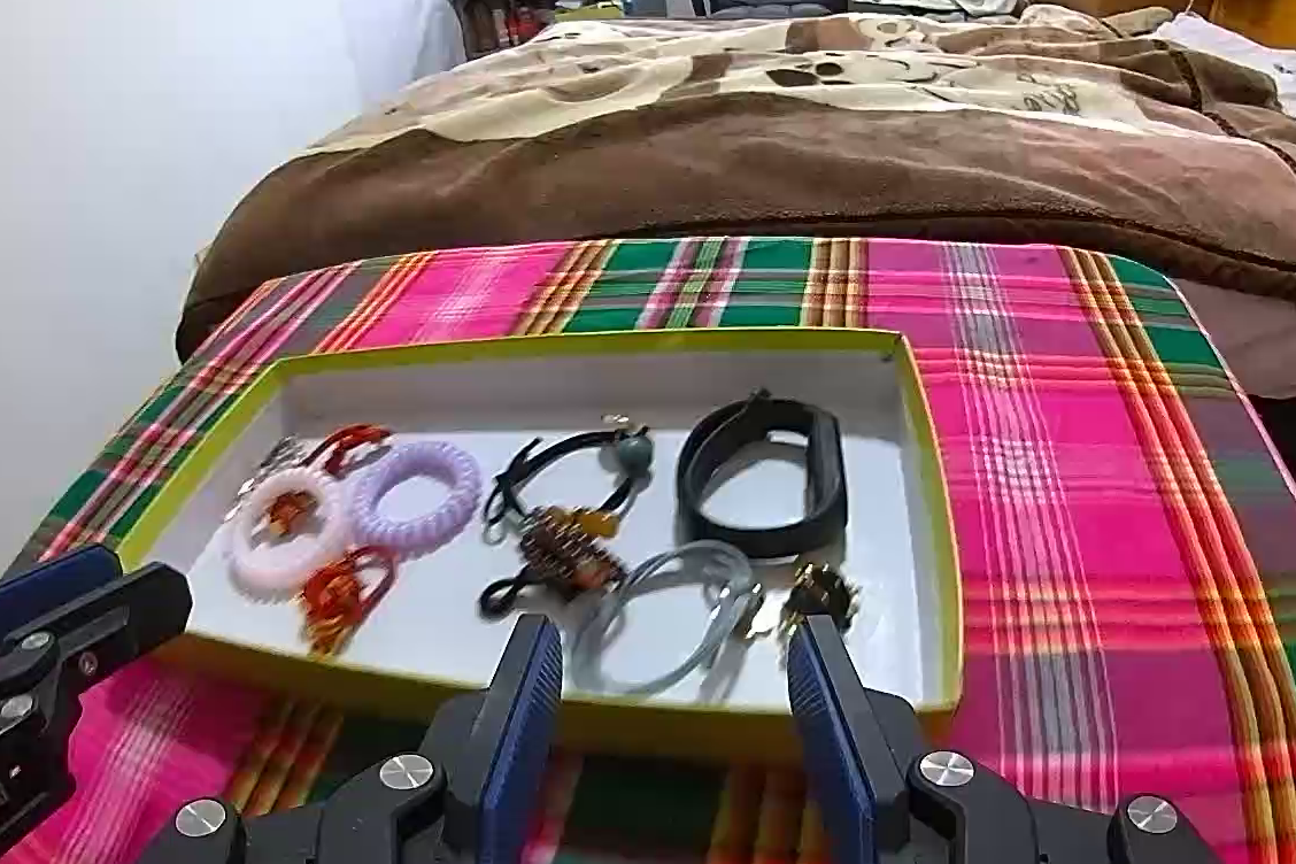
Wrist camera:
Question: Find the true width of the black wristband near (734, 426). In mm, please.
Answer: 52mm

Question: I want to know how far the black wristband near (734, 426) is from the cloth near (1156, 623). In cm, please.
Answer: 15.5cm

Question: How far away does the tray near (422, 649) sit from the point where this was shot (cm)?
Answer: 20.3cm

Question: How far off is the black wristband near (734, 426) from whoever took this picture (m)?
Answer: 0.243m

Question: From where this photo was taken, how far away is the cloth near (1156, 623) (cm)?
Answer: 17.2cm

